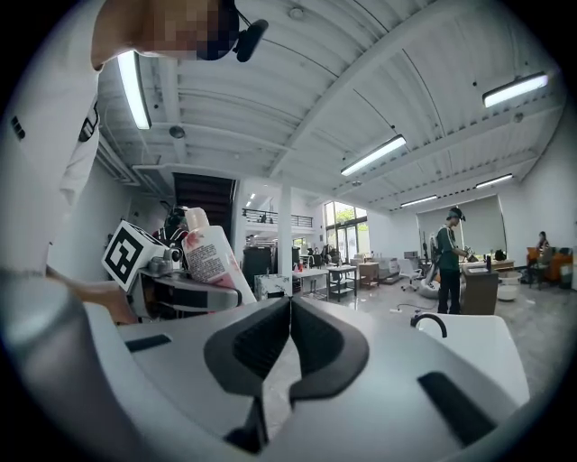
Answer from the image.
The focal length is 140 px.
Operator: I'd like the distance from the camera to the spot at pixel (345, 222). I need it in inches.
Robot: Its depth is about 212.1 in.
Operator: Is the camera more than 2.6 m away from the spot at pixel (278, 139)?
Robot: No.
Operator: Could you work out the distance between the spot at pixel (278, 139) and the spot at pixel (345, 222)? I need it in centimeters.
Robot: Roughly 434.7 cm.
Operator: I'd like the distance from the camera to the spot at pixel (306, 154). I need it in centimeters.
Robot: I'd estimate 242.2 cm.
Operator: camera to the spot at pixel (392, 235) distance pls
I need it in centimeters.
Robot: That's 484.6 cm.
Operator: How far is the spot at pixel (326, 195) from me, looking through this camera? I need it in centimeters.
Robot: It's roughly 370.4 cm from the lens.
